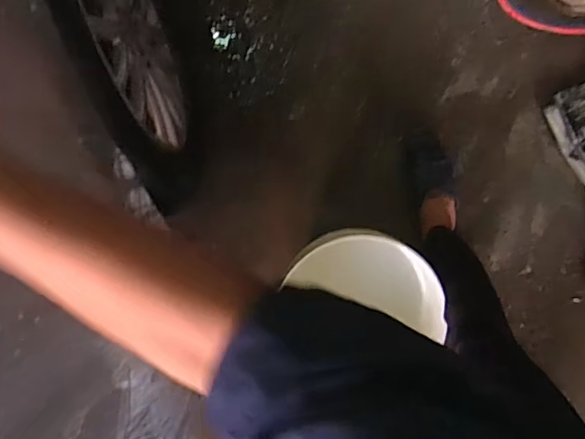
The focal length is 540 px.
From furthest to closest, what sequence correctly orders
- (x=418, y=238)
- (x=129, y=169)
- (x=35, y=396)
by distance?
(x=418, y=238), (x=129, y=169), (x=35, y=396)

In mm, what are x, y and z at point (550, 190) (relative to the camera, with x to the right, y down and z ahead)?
(603, -67, 1184)

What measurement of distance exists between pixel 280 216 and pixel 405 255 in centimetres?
29.5

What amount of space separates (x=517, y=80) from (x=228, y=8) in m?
0.659

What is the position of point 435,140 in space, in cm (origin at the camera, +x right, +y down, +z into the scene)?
(32.4, -18.0, 117.9)

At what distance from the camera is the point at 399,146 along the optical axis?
116.7cm

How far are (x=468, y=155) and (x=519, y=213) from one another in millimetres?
183

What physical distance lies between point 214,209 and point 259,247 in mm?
128

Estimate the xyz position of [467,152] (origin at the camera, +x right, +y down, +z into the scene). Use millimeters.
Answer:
(403, -155, 1188)

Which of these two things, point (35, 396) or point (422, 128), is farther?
point (422, 128)

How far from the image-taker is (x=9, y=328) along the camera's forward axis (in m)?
0.414

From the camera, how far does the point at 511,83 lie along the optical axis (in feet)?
3.795

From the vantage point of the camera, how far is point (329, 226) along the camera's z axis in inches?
46.53

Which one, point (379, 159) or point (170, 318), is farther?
point (379, 159)

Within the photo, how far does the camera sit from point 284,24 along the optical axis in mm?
1163

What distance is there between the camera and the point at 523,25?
109.2 cm

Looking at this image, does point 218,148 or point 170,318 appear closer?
point 170,318

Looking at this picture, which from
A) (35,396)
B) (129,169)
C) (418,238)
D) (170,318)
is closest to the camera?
(170,318)

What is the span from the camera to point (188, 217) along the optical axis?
1.166m

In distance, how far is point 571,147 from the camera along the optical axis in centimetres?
115.9

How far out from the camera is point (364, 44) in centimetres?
115.1

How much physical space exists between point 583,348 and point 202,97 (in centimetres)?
114.5

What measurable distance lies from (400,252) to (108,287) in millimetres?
805
